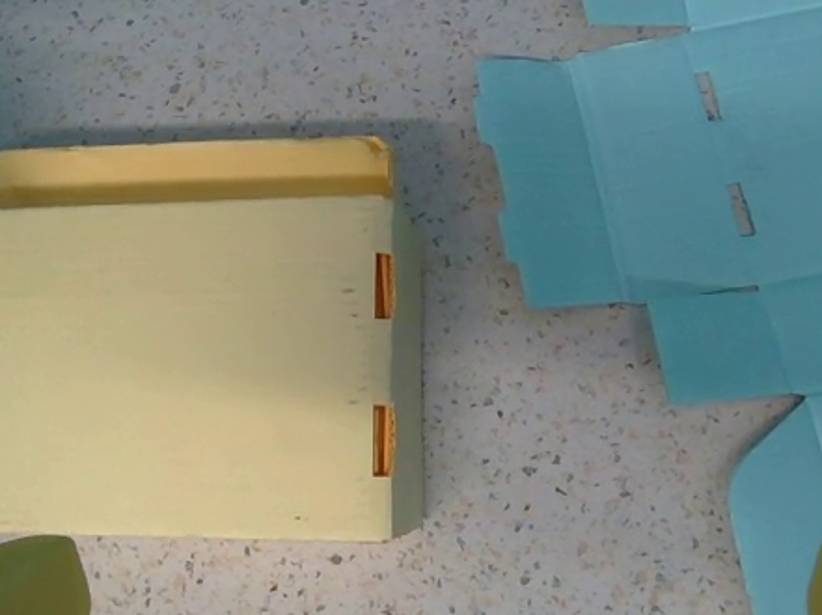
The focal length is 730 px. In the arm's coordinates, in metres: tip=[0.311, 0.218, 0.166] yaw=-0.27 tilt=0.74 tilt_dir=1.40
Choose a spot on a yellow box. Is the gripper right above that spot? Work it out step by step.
Yellow box: at (174, 340)
Going straight down, the gripper lands at: (489, 532)
Offset right in the picture ~ -0.093 m
Offset up in the picture ~ 0.057 m
Picture right, in the arm's axes = (cos(yaw), sin(yaw)) = (cos(-0.27), sin(-0.27)) = (0.964, -0.267)
Picture up, in the arm's axes = (-sin(yaw), cos(yaw)) = (0.267, 0.964)
Move = offset right * picture right + offset up * picture up = -0.093 * (0.964, -0.267) + 0.057 * (0.267, 0.964) = (-0.074, 0.080) m
Target = tip + move = (0.311, 0.218) + (-0.074, 0.080) = (0.237, 0.298) m
Length of the move = sqrt((-0.074)**2 + 0.080**2) = 0.109 m
Lined up (within 0.02 m)? 0.109 >= 0.02, so no
